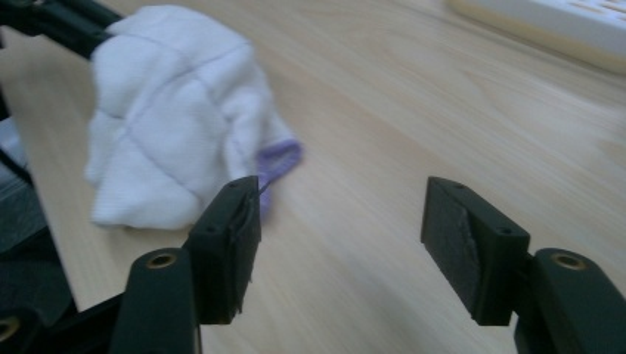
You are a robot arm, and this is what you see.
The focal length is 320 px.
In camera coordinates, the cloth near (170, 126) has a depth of one hundred sixty millimetres.
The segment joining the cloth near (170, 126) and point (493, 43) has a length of two hundred nineteen millimetres.
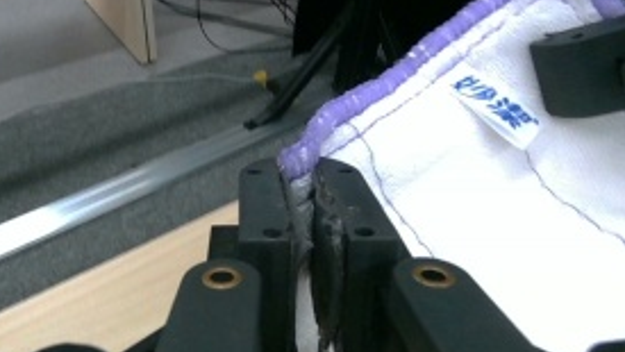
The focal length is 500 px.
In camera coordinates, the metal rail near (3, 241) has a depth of one thousand ten millimetres.
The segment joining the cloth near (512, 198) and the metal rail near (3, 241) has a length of one thousand one hundred thirty-nine millimetres.
